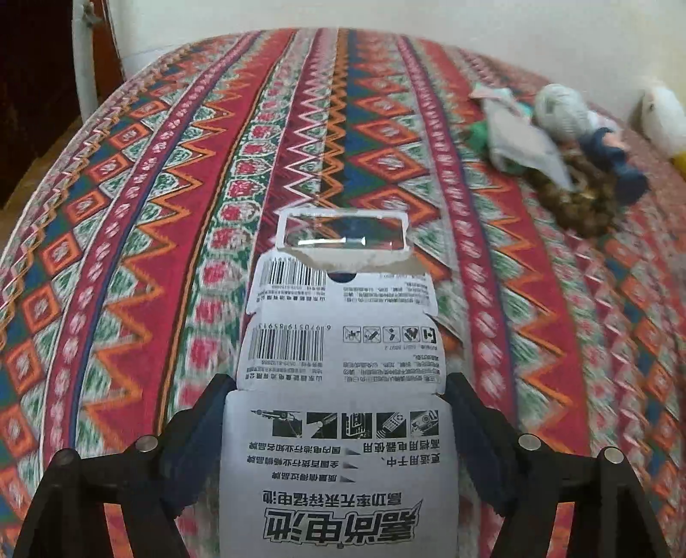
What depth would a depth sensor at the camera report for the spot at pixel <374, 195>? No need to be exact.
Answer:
18 centimeters
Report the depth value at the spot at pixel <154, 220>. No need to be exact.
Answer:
16 centimeters
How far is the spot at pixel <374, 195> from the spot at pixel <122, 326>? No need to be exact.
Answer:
15 centimeters
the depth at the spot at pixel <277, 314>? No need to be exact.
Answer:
11 centimeters
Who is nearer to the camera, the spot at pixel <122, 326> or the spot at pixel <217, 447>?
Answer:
The spot at pixel <217, 447>
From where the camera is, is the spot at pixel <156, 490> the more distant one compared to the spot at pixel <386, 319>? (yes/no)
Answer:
No
